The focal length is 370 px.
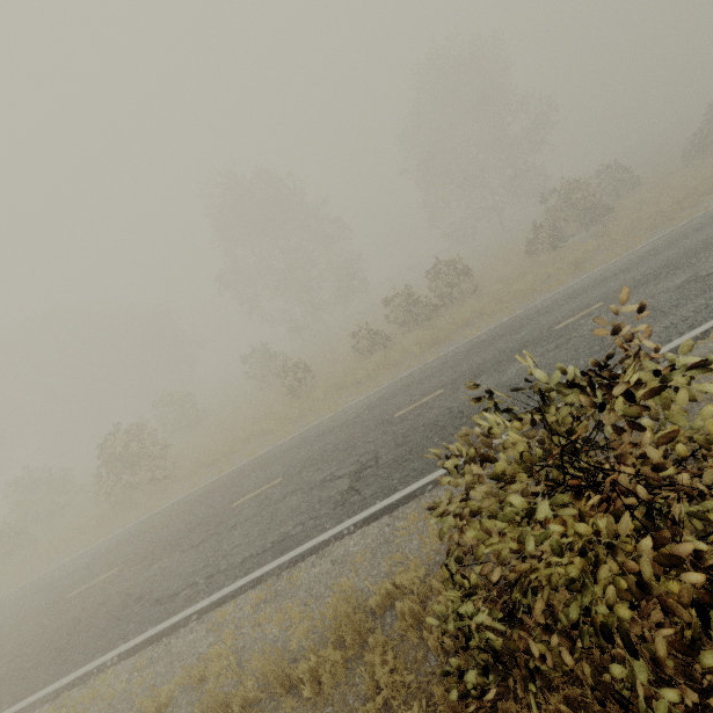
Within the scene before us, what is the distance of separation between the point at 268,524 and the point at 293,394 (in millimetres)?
11532

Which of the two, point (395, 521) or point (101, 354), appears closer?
point (395, 521)

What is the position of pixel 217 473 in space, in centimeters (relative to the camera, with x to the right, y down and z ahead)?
(-589, 495, 1582)

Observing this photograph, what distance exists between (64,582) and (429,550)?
542 inches

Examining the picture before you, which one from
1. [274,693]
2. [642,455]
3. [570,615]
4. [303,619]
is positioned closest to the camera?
[570,615]

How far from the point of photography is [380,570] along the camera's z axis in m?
6.85

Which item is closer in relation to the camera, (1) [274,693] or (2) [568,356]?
(1) [274,693]

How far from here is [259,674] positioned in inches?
243

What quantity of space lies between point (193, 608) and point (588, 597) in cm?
881

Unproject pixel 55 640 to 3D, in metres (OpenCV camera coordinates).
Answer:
(-7.87, 7.42, 9.86)

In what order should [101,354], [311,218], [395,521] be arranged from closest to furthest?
[395,521] < [311,218] < [101,354]

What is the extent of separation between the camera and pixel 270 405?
21739mm

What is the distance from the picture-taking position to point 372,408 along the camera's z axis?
44.1 ft

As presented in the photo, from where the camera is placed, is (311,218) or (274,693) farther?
(311,218)

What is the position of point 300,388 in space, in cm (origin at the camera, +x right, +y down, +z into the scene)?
(-321, 187, 2149)

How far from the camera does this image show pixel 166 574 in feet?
33.0

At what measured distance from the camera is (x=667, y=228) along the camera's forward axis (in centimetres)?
1613

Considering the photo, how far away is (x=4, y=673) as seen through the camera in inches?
381

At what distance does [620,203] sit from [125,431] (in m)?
34.0

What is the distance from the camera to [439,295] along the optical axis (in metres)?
21.6

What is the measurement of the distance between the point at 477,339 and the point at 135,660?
13.7m

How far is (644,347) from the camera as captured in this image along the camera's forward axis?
8702 mm
